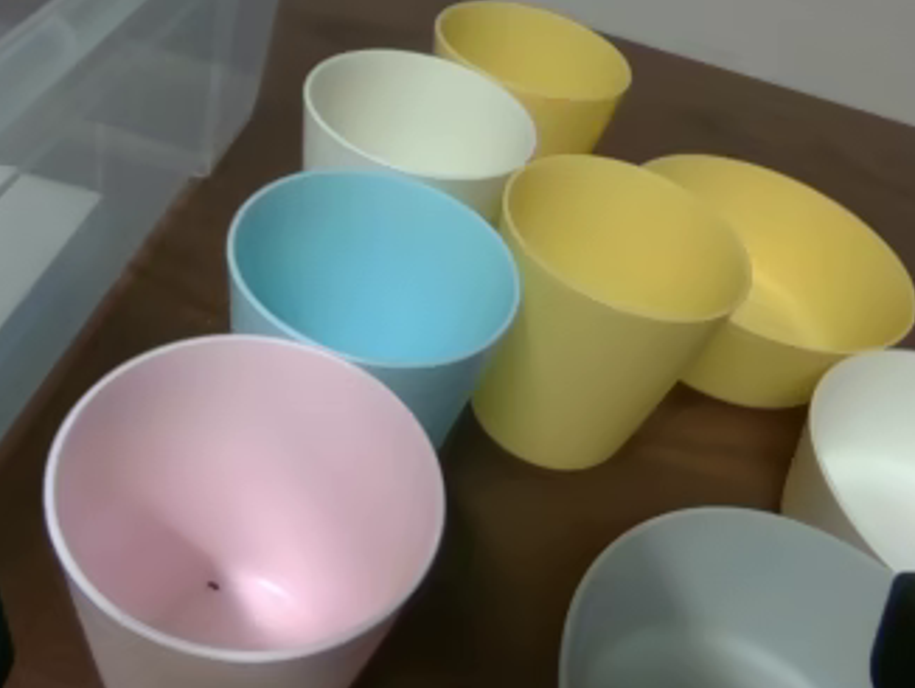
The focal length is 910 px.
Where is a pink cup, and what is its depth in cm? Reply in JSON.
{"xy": [245, 506], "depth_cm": 23.4}
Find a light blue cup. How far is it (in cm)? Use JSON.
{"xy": [369, 265], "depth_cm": 27.4}
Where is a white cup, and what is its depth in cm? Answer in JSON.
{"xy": [413, 116], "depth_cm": 32.7}
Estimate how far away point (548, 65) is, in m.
0.380
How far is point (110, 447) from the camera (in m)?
0.194
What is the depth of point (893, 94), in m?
0.580
